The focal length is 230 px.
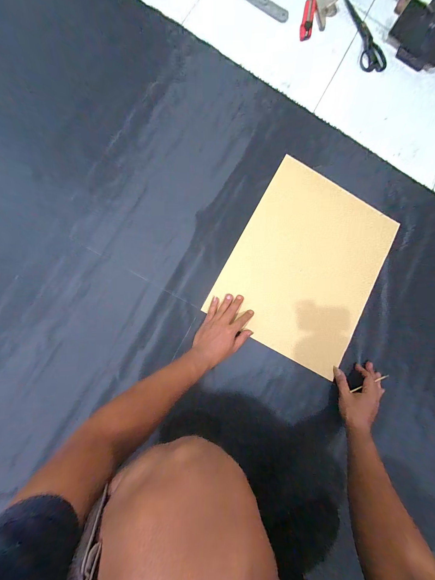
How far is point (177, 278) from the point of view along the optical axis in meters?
0.524

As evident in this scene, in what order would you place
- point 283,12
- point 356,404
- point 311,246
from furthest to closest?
point 283,12
point 311,246
point 356,404

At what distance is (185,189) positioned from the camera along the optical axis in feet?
1.899

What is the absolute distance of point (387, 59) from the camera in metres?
0.662

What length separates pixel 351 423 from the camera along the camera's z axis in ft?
1.454

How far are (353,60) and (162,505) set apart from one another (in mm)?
999

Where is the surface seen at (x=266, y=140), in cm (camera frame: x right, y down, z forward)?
(12.6, -37.2, 59.1)

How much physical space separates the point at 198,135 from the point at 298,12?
17.33 inches

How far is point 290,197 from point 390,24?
60.5 cm

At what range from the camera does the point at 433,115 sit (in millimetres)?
637

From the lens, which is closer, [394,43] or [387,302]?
[387,302]

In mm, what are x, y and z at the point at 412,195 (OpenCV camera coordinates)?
(538, -257, 624)

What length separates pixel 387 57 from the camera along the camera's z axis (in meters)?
0.663

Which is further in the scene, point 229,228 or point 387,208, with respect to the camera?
point 387,208

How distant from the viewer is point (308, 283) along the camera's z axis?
1.805 feet

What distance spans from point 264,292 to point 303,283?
0.099m

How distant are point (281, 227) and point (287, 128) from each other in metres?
0.272

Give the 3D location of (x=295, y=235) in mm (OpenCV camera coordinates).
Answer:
(189, -129, 553)

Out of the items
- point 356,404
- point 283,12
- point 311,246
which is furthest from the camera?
point 283,12

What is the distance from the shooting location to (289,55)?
0.630 metres

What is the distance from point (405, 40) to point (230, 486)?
107.9cm

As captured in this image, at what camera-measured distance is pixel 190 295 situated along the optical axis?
521 mm

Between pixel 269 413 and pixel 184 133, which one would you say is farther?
pixel 184 133
